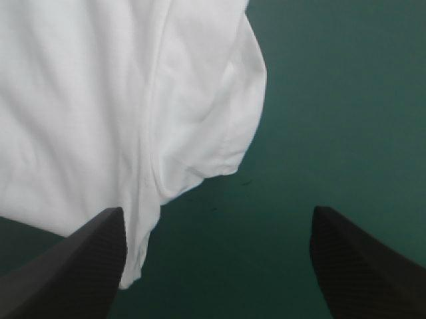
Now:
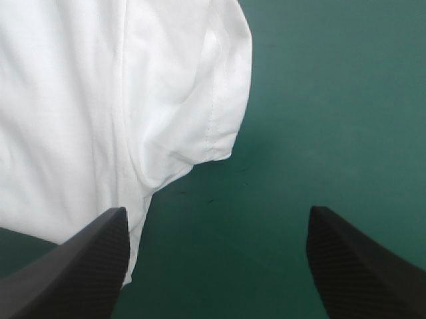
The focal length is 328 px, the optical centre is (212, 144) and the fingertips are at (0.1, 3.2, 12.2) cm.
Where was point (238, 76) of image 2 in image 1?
[251, 105]
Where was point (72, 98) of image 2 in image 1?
[101, 112]
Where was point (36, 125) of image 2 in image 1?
[65, 134]
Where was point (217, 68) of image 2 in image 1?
[234, 97]
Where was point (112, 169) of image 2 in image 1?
[135, 179]
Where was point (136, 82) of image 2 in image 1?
[162, 103]
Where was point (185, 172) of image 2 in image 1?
[196, 184]
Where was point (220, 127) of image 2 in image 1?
[232, 148]
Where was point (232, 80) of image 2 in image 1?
[246, 107]
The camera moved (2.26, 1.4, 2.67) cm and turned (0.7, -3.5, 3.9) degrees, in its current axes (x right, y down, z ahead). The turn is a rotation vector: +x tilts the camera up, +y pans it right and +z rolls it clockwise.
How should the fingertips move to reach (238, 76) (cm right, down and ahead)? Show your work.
Same point in image 1: (251, 105)
Lens distortion: small
Without the rotation = (251, 105) rotated by (-0.7, 3.5, -3.9) degrees = (269, 105)
Parallax in x = 269 - 238 = 31 px
Pixels from centre = 269 - 212 = 57 px
Depth = (focal length * move right - pixels from centre * move ahead) / parallax = (328 * 2.26 - 57 * 2.67) / 31 = (741.28 - 152.19) / 31 = 589.09 / 31 = 19.0 cm
Right of the camera = (x - centre x) * depth / focal length = (238 - 212) * 19.0 / 328 = 1.5 cm
Down from the camera = (y - centre y) * depth / focal length = (76 - 144) * 19.0 / 328 = -3.9 cm
From the fingertips = (right, down, depth) - fingertips = (1.5, -3.9, 19.0) - (0.1, 3.2, 12.2) = (1.4, -7.1, 6.8) cm
Between the fingers? no
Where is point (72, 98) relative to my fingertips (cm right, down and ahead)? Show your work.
Same point in image 1: (101, 112)
Lens distortion: small
Without the rotation = (101, 112) rotated by (-0.7, 3.5, -3.9) degrees = (121, 123)
Parallax in x = 121 - 72 = 49 px
Pixels from centre = 121 - 212 = -91 px
Depth = (focal length * move right - pixels from centre * move ahead) / parallax = (328 * 2.26 - (-91) * 2.67) / 49 = (741.28 - (-242.97)) / 49 = 984.25 / 49 = 20.1 cm
Right of the camera = (x - centre x) * depth / focal length = (72 - 212) * 20.1 / 328 = -8.6 cm
Down from the camera = (y - centre y) * depth / focal length = (98 - 144) * 20.1 / 328 = -2.8 cm
From the fingertips = (right, down, depth) - fingertips = (-8.6, -2.8, 20.1) - (0.1, 3.2, 12.2) = (-8.7, -6.0, 7.9) cm
Between the fingers? no
